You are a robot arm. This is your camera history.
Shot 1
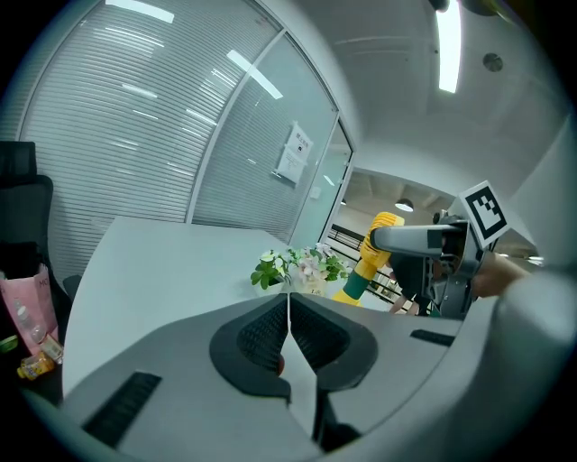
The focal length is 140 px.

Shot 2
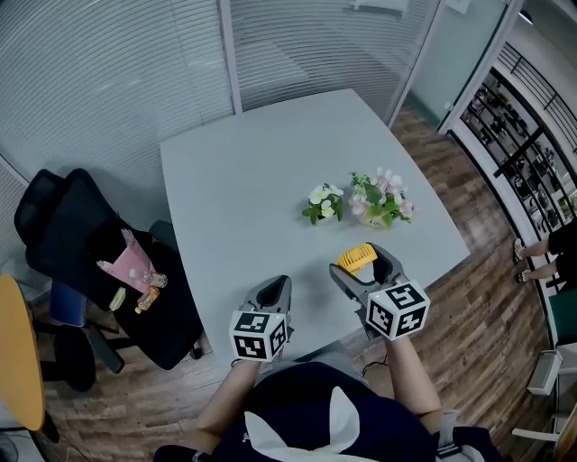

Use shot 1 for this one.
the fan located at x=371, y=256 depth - 6.4 inches
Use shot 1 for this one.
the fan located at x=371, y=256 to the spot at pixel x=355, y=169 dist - 105.0 inches
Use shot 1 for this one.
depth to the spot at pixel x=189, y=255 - 16.8 inches
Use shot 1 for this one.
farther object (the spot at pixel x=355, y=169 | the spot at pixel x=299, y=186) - the spot at pixel x=355, y=169
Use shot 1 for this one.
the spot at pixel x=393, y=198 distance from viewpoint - 140.9 inches
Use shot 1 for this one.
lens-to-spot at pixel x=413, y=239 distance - 4.3 inches
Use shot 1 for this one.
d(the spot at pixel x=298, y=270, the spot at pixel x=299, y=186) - 42.5 inches
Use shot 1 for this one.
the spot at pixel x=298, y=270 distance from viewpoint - 16.7 inches
